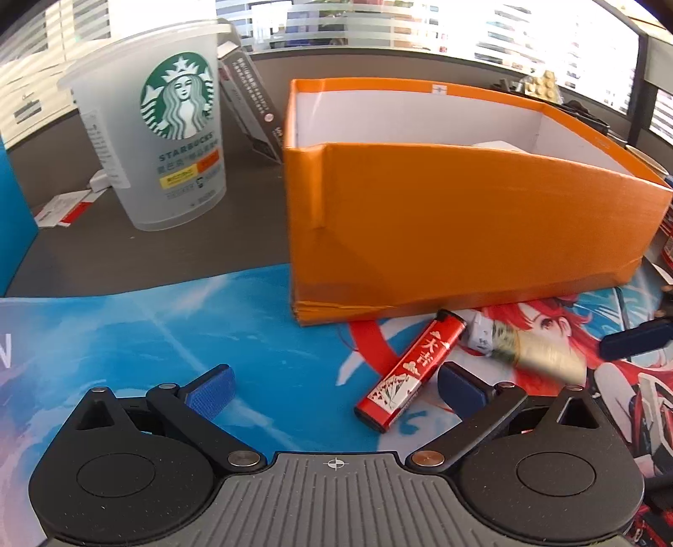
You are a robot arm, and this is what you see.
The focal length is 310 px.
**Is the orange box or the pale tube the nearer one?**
The orange box

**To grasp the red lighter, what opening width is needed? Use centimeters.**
About 1.6 cm

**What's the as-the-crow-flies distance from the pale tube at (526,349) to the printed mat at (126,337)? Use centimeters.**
About 24.3 cm

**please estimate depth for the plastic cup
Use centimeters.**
About 19.2 cm

